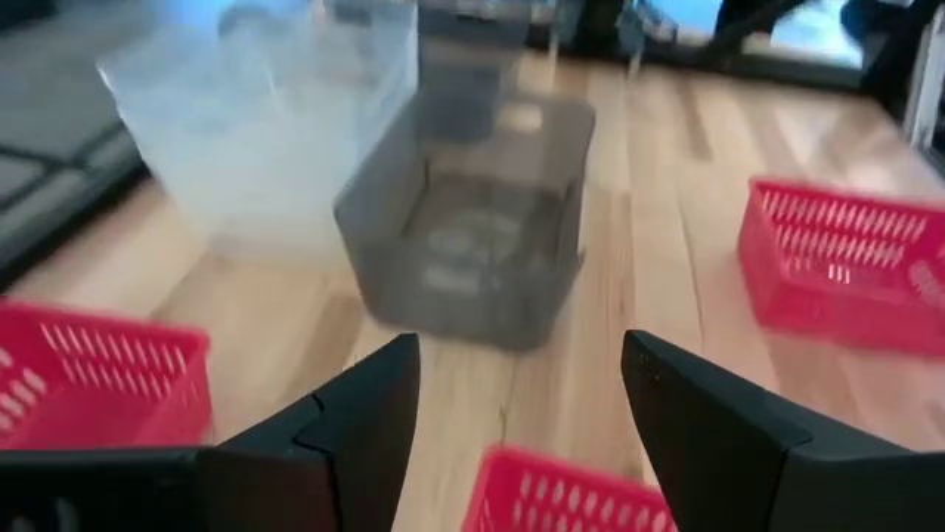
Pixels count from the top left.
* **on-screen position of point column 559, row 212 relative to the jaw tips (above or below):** above
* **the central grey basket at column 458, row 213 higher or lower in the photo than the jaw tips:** higher
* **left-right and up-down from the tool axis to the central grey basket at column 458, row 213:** left: 0.027 metres, down: 0.036 metres
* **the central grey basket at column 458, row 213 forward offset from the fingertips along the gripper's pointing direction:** 0.296 metres
